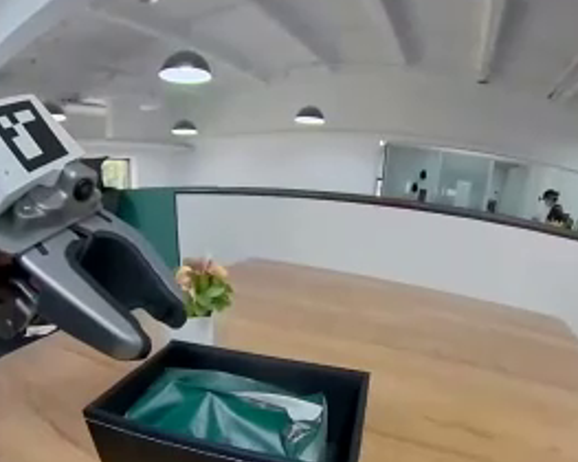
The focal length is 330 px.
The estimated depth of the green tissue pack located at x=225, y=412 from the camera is 22.4 centimeters.
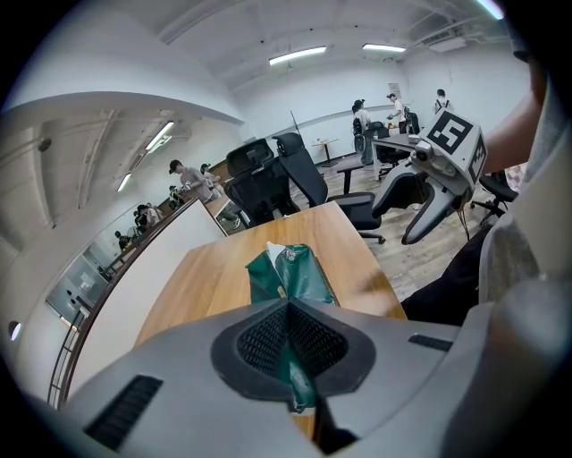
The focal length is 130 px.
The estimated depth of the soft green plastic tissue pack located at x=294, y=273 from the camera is 13.4 centimeters.
